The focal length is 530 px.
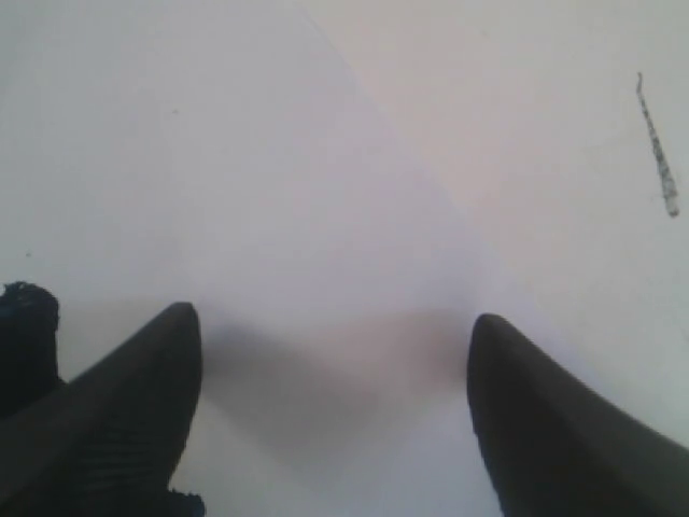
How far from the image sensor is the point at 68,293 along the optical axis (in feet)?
0.407

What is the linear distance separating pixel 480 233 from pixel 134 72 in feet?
0.294

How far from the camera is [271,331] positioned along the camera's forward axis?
12.6 cm

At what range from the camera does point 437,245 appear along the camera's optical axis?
128 mm

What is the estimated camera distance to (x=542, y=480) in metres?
0.087

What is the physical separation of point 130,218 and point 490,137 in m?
0.087

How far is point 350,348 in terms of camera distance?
0.127 m

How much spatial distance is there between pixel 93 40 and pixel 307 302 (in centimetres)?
7.8

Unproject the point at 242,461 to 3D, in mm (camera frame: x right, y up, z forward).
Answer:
(-24, -54, 127)

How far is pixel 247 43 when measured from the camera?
12.5 cm

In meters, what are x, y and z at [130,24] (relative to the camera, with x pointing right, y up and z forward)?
(-0.049, 0.049, 0.123)

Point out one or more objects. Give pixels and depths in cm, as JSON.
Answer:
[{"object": "dark daub", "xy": [27, 323], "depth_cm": 12.4}]

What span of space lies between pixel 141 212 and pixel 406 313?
0.219ft

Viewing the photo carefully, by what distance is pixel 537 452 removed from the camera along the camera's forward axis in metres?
0.089

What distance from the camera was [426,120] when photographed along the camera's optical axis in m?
0.127
